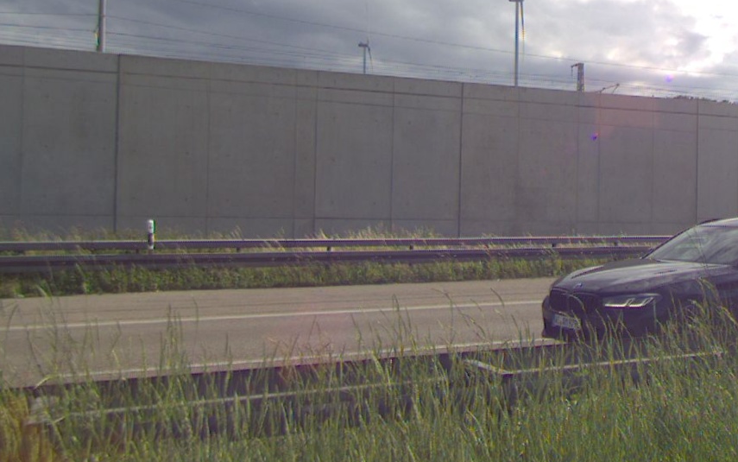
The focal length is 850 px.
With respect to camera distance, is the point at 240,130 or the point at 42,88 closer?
the point at 42,88

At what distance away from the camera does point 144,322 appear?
458 inches

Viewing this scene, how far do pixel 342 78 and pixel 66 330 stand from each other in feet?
52.3

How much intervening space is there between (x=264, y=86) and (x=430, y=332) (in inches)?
623

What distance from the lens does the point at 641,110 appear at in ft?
96.8

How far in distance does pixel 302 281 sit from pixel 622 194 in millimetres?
15466

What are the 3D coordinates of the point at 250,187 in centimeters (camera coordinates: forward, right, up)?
(2472, -322, 117)

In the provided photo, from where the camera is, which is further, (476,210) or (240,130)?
(476,210)

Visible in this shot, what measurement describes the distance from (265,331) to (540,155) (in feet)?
63.1

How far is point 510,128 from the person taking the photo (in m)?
27.6

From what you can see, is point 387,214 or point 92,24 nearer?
point 387,214

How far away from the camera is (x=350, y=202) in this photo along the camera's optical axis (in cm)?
2577

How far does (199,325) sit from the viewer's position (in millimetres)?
11105

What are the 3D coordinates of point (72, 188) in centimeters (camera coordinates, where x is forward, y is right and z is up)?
(2317, -737, 108)

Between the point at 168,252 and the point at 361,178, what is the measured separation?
8.84 metres

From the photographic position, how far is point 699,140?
30.6 m

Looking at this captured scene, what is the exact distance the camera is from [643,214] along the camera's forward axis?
29.8m

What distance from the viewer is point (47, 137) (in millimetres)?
22924

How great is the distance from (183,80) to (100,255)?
7.68 metres

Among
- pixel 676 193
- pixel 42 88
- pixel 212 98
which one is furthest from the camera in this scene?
pixel 676 193

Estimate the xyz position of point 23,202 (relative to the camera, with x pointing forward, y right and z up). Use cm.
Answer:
(2280, -839, 72)

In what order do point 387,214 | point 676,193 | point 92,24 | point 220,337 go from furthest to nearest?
point 92,24, point 676,193, point 387,214, point 220,337

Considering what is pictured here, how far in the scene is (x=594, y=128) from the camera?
28.8 m
